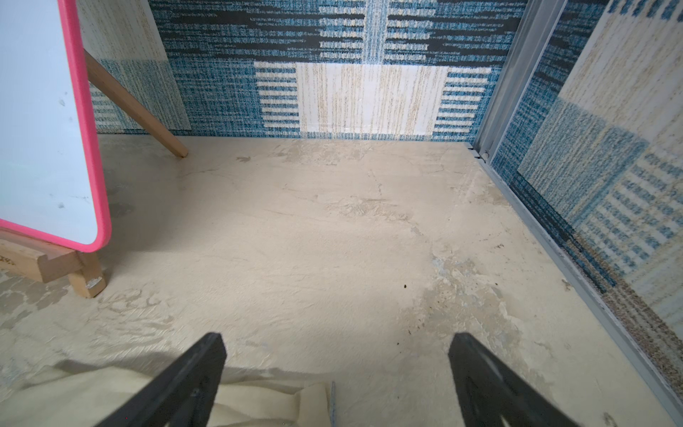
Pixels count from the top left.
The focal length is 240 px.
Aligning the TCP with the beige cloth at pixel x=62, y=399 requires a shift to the left.
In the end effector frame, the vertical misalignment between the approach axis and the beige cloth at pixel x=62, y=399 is 3.4in down.
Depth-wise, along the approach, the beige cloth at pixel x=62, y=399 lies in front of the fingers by 1.0in.
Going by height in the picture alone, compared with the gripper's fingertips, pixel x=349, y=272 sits higher.
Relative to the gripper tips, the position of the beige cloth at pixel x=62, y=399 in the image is lower.
